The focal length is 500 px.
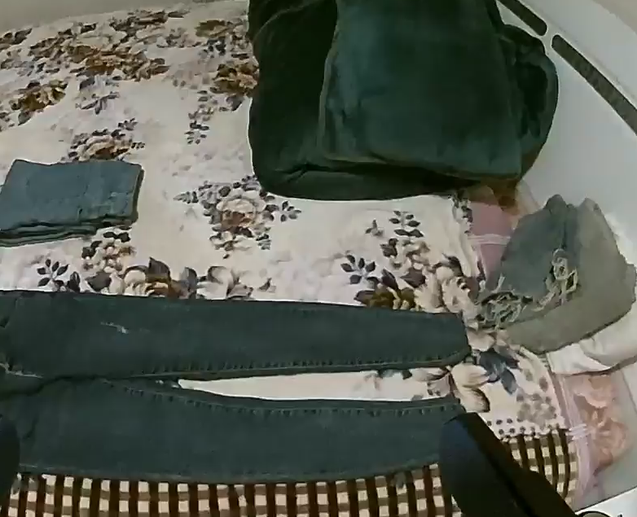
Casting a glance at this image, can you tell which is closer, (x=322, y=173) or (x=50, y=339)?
(x=50, y=339)

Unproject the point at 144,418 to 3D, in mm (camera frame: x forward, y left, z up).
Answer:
(708, 260, -247)

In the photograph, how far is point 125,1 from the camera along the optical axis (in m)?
1.790

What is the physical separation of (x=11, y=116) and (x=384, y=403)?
1.212 m

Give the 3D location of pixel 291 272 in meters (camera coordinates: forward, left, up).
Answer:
(0.924, 0.050, -0.025)

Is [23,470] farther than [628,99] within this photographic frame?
No

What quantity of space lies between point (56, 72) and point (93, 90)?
0.689ft

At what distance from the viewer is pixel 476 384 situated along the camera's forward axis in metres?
0.817

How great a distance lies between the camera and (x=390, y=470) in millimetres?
700

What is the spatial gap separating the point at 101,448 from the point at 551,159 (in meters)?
1.123

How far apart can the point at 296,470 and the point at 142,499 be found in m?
0.228

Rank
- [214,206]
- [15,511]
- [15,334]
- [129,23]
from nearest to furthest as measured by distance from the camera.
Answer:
1. [15,511]
2. [15,334]
3. [214,206]
4. [129,23]

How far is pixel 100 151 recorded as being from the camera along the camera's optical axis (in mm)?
1099

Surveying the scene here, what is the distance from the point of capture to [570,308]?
2.652ft

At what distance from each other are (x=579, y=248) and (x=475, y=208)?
0.990 ft

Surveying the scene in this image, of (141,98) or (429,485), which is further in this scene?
(141,98)

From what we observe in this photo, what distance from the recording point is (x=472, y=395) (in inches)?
31.57

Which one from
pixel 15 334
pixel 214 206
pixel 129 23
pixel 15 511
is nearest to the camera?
pixel 15 511

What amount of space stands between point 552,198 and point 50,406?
3.470 ft

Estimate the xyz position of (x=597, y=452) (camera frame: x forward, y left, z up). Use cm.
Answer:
(76.7, -52.3, -33.8)

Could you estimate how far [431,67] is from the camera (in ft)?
3.175

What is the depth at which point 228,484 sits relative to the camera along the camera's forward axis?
2.184ft

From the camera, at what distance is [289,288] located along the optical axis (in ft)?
2.960
